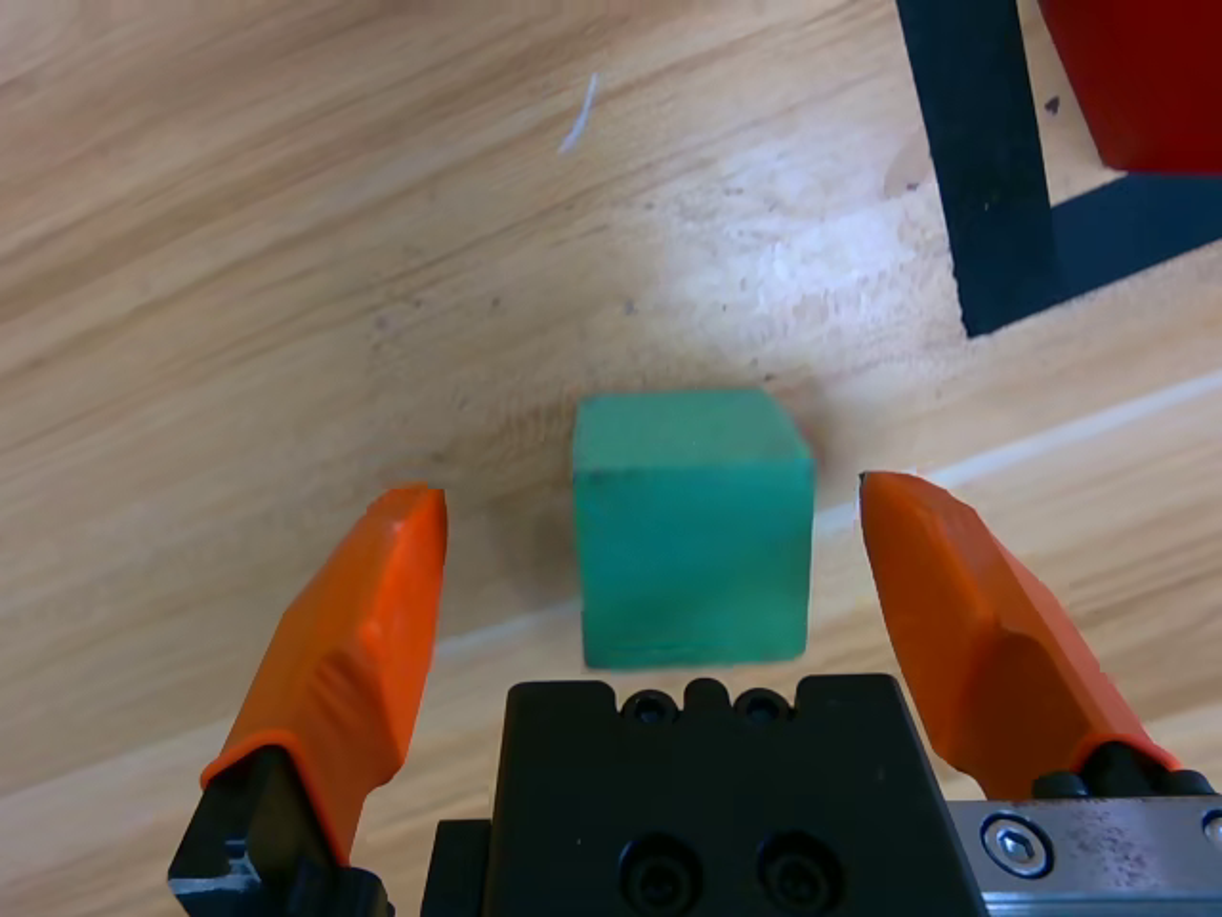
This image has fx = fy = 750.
- width of the green cube at pixel (688, 526) (centimeters): 3.9
